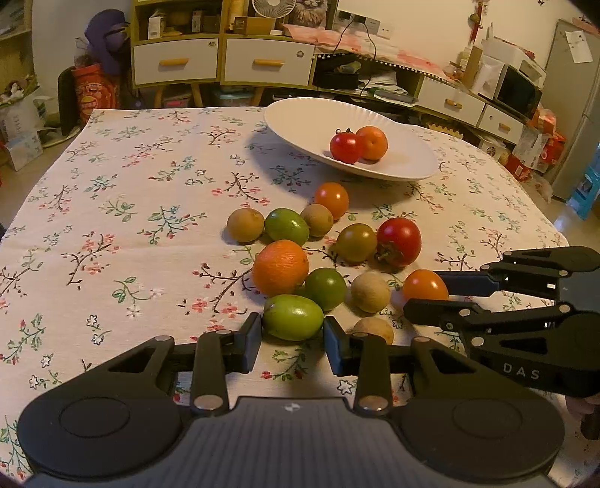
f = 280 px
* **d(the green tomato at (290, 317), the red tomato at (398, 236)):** 10.6 centimeters
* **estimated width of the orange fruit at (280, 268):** 3.7 centimeters
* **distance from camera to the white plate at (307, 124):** 32.9 centimeters
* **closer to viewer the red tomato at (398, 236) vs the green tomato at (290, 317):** the green tomato
